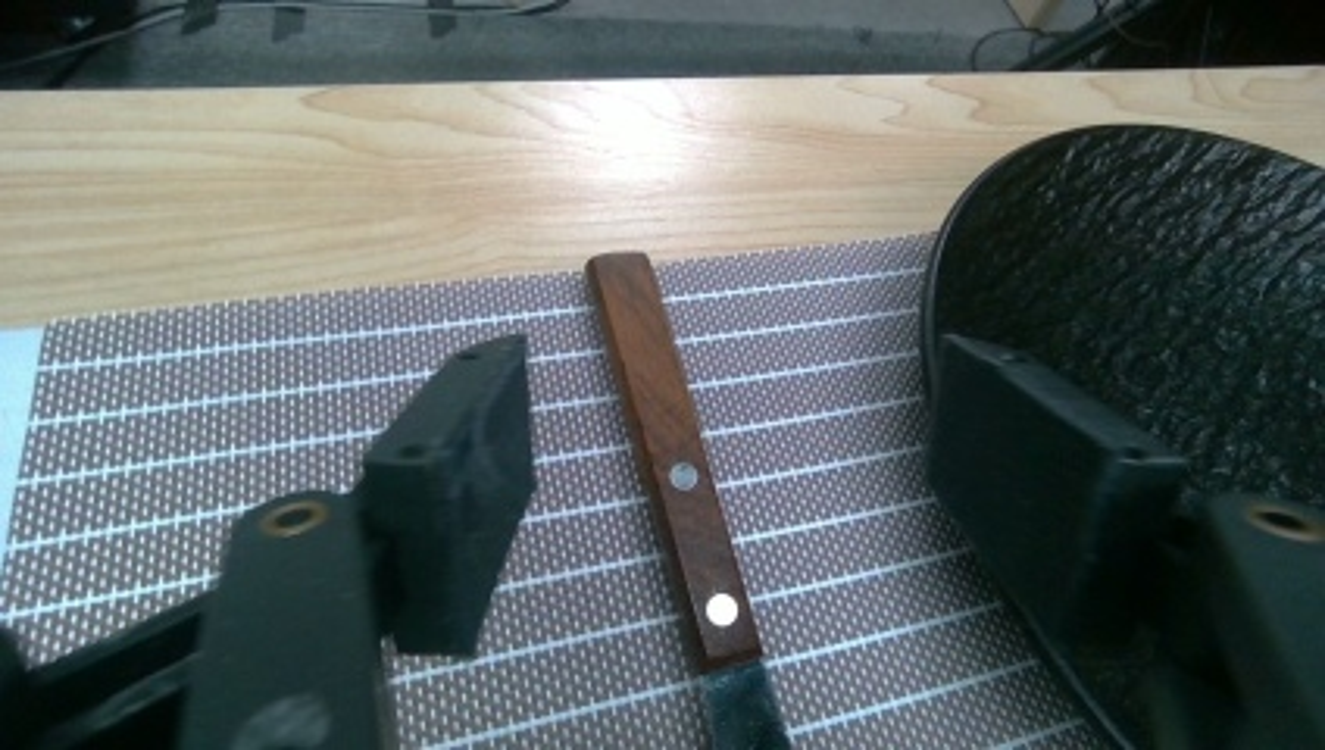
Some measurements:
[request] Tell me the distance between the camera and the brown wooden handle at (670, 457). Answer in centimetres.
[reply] 14.3 centimeters
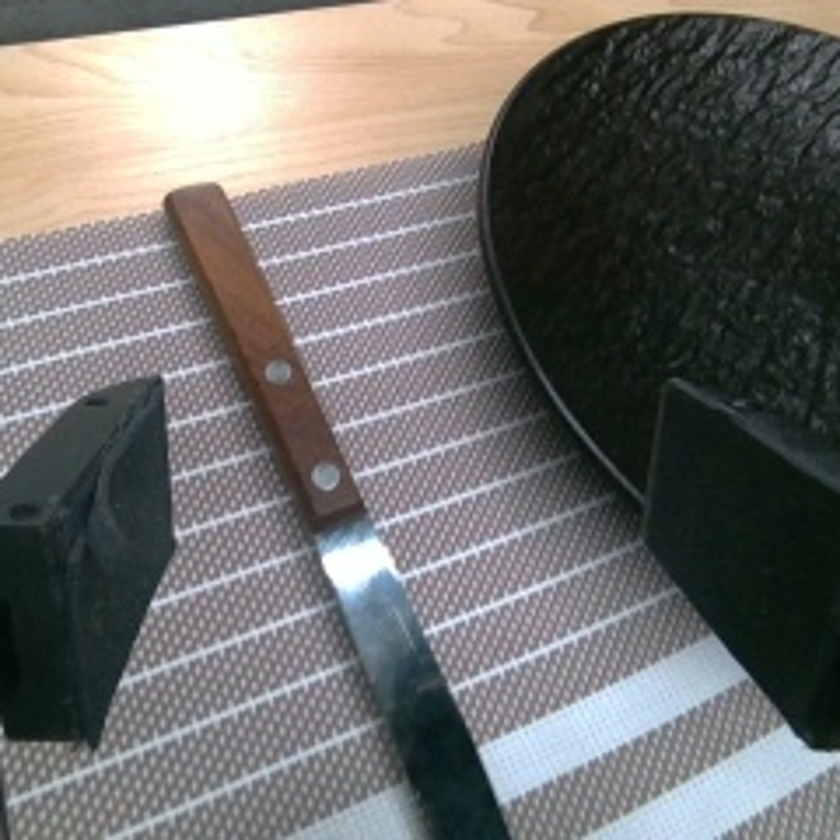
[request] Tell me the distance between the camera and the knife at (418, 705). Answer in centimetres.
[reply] 14.9 centimeters
